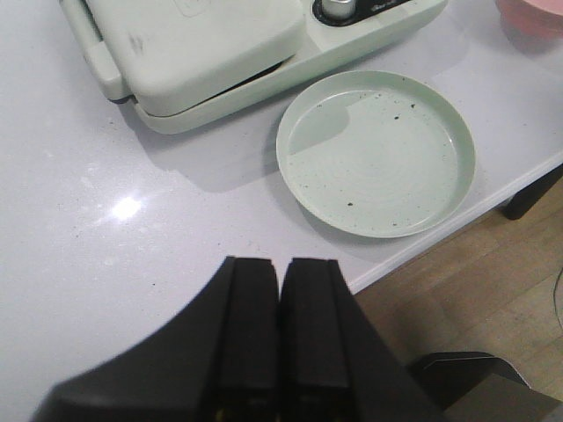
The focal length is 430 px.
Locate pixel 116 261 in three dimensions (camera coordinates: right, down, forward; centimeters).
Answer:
(-14.3, 6.1, 37.5)

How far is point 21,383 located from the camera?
0.329 m

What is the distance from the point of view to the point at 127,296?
0.361m

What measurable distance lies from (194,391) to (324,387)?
21mm

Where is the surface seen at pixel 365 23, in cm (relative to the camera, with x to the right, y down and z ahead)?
(8.2, -16.5, 42.5)

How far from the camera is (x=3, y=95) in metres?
0.457

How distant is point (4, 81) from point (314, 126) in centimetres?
33.5

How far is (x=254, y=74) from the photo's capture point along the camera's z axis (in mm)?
381

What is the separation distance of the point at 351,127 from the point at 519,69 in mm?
206

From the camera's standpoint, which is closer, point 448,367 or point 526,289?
point 448,367

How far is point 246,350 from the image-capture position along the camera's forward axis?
7.9 centimetres

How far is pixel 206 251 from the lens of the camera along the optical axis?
0.380 meters

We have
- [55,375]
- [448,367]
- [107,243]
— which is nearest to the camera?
[55,375]

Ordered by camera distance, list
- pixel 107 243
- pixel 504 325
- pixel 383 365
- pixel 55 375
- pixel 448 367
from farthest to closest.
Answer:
pixel 504 325 > pixel 448 367 > pixel 107 243 > pixel 55 375 > pixel 383 365

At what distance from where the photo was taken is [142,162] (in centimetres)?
42.1

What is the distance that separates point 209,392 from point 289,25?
34.5 centimetres

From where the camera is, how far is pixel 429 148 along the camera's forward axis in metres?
0.424

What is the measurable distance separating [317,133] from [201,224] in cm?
14.6

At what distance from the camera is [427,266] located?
1197 mm

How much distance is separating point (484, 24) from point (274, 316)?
1.735 feet

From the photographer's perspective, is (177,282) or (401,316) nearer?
(177,282)

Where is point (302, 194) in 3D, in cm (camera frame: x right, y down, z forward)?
(1.8, 0.3, 40.0)

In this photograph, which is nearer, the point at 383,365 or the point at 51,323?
the point at 383,365
